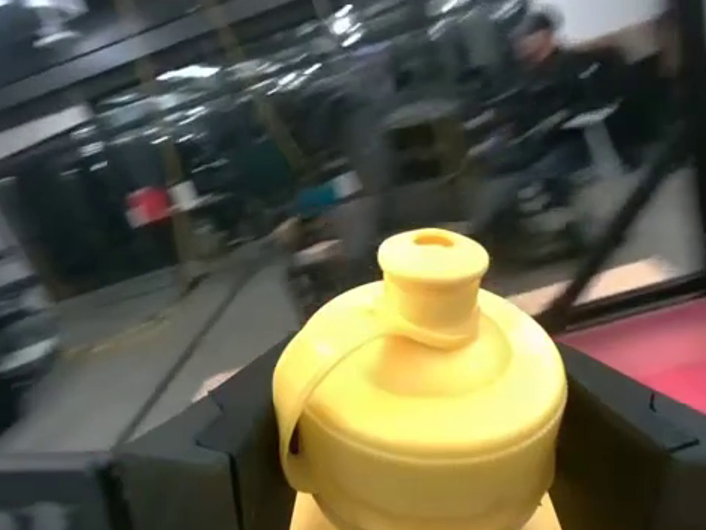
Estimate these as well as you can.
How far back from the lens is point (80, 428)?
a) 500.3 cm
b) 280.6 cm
b) 280.6 cm

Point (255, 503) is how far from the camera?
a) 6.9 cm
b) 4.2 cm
a) 6.9 cm

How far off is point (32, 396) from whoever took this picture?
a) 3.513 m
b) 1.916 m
a) 3.513 m

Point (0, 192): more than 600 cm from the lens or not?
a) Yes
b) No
b) No

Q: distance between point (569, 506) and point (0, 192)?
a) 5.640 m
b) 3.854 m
a) 5.640 m

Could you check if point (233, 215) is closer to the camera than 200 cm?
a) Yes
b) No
b) No

